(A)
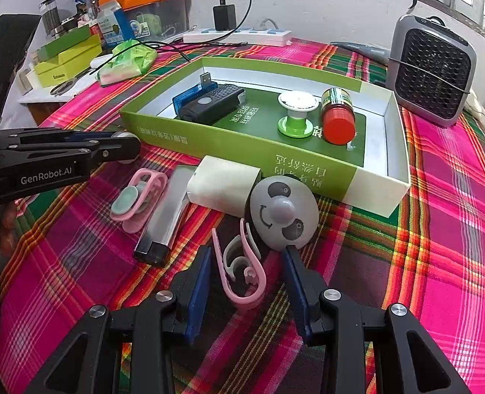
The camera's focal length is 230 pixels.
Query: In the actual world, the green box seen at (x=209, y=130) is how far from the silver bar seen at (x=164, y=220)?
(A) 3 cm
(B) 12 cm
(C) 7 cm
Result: C
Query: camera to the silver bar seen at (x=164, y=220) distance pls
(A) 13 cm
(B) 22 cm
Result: A
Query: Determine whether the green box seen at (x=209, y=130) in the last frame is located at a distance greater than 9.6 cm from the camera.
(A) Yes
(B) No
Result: A
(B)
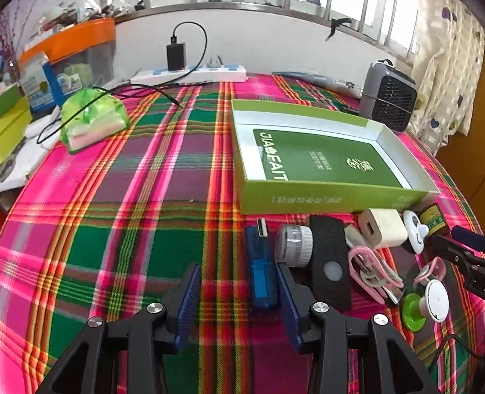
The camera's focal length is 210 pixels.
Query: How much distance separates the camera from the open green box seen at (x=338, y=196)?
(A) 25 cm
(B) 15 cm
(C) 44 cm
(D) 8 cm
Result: B
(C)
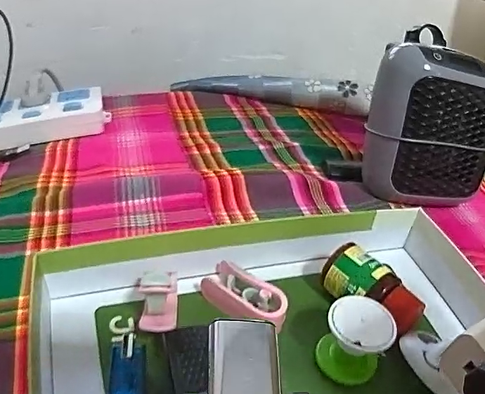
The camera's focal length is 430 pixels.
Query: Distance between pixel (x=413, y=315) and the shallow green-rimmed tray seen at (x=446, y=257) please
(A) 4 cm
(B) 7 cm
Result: B
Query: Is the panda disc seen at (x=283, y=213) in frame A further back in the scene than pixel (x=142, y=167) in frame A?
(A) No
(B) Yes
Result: A
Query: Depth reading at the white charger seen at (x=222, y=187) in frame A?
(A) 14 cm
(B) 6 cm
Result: A
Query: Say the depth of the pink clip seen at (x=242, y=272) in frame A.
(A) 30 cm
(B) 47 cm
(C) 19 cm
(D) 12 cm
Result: D
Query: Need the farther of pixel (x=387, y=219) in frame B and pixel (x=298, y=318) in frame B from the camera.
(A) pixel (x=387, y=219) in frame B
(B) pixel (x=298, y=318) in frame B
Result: A
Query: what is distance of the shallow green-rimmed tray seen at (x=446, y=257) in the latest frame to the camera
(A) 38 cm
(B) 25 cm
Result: B
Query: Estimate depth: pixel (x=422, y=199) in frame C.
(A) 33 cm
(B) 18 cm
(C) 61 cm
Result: A
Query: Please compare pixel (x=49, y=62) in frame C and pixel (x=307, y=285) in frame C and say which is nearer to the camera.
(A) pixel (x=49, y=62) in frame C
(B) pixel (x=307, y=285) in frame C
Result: B
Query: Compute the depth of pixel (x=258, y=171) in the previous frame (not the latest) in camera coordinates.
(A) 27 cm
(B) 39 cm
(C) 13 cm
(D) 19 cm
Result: D
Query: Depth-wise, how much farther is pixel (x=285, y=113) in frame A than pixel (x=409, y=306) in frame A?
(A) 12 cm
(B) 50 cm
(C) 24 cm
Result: A
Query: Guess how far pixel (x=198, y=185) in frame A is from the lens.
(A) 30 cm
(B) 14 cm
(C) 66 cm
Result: B
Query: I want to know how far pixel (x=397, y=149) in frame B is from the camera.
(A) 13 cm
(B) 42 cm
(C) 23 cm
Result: C
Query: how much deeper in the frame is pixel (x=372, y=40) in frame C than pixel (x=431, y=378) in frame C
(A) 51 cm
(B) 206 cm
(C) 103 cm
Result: A
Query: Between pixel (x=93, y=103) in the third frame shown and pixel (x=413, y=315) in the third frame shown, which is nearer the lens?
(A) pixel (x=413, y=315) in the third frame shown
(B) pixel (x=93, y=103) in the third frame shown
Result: A
